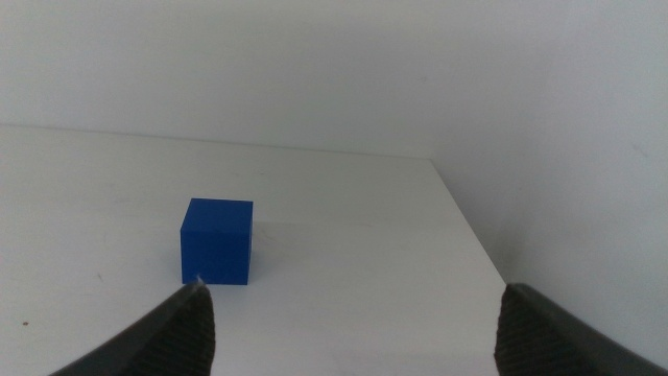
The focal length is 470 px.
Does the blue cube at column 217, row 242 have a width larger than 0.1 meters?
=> No
